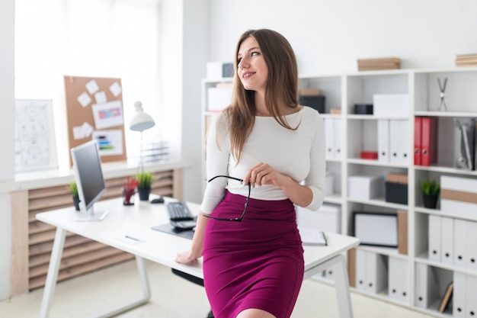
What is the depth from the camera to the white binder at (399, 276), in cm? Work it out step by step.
Opposite edges: (398, 257), (398, 300)
Real size parallel to the image plane ≈ 29.1 cm
Apparent size = 300 − 257 = 43 px
Focal length ≈ 470 px
Depth = focal length × real size / apparent size = 470 × 29.1 / 43 = 318.1 cm
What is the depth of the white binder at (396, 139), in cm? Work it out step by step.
Opposite edges: (397, 119), (397, 163)
Real size parallel to the image plane ≈ 29.1 cm
Apparent size = 163 − 119 = 44 px
Depth = focal length × real size / apparent size = 470 × 29.1 / 44 = 310.8 cm
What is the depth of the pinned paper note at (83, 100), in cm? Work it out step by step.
Opposite edges: (80, 94), (88, 104)
Real size parallel to the image plane ≈ 10.5 cm
Apparent size = √((88 − 80)² + (104 − 94)²) = 13 px
Depth = focal length × real size / apparent size = 470 × 10.5 / 13 = 379.6 cm
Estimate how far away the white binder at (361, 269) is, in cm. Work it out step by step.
Opposite edges: (361, 249), (361, 289)
Real size parallel to the image plane ≈ 28.4 cm
Apparent size = 289 − 249 = 40 px
Depth = focal length × real size / apparent size = 470 × 28.4 / 40 = 333.7 cm
